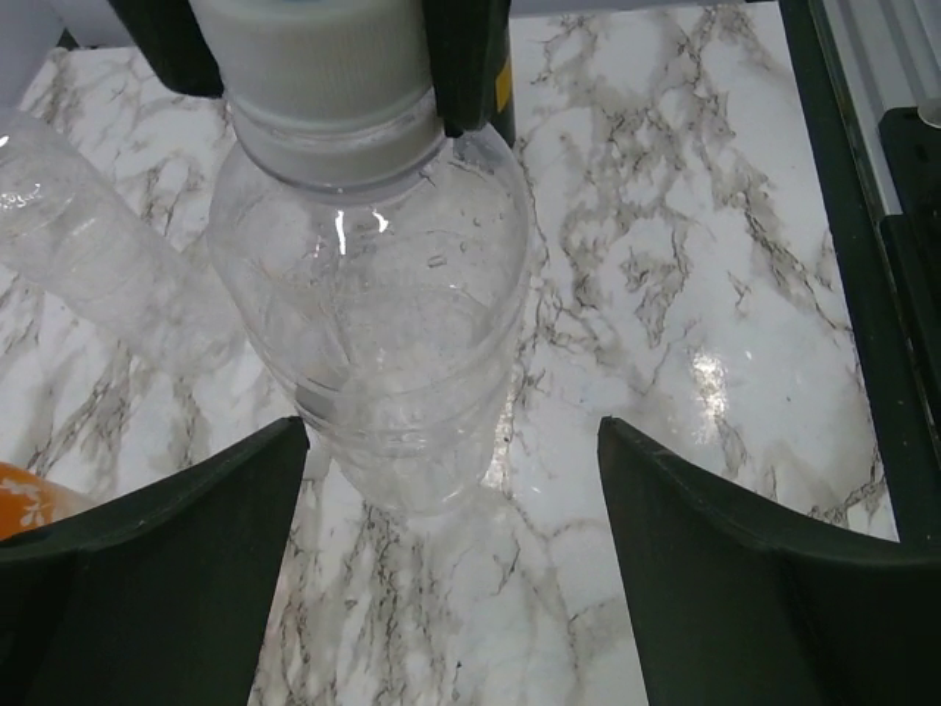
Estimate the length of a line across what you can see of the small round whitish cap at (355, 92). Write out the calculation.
True size ~ 2.4 cm
Opposite edges: (227, 92), (428, 92)
Size in pixels = 428 - 227 = 201 px
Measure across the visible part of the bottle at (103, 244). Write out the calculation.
True size ~ 5.6 cm
Opposite edges: (57, 295), (133, 213)
Size in pixels = sqrt((133 - 57)**2 + (295 - 213)**2) = 112 px
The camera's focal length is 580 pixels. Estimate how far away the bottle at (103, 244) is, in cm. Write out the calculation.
Distance = focal length * true size / size in pixels = 580 * 5.6 / 112 = 29.0 cm
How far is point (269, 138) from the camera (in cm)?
7.2
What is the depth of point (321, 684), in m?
0.287
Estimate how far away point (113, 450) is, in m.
0.365
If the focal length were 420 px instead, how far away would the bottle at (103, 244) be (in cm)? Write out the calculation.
Distance = focal length * true size / size in pixels = 420 * 5.6 / 112 = 21.0 cm
